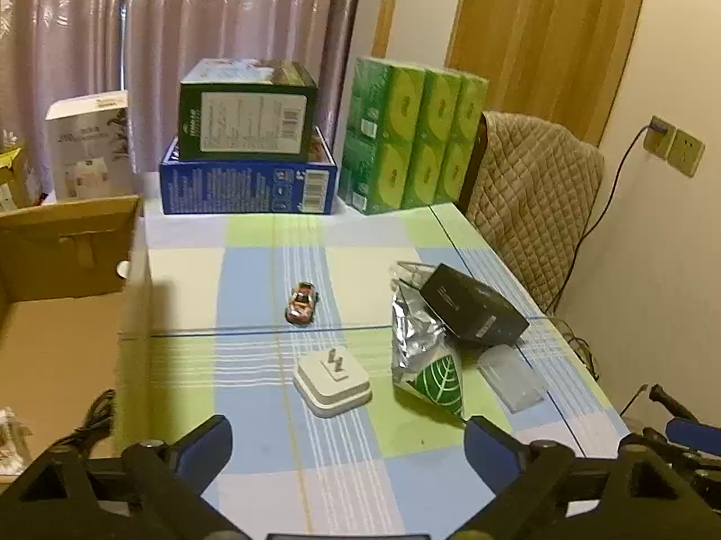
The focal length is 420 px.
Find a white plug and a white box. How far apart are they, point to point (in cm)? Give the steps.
White plug: at (333, 383), depth ≈ 38.9 cm
White box: at (89, 127), depth ≈ 49.2 cm
Difference across the image ≈ 50.9 cm
Depth difference = 49.2 - 38.9 = 10.3 cm
Straight-line distance = sqrt(difference across the image^2 + depth difference^2) = sqrt(50.9^2 + 10.3^2) = 51.9 cm
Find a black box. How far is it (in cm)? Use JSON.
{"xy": [477, 315], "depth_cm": 41.3}
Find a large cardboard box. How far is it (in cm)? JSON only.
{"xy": [27, 322], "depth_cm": 39.7}
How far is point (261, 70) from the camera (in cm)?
59.5
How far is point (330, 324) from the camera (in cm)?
49.1
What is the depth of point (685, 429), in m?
0.200
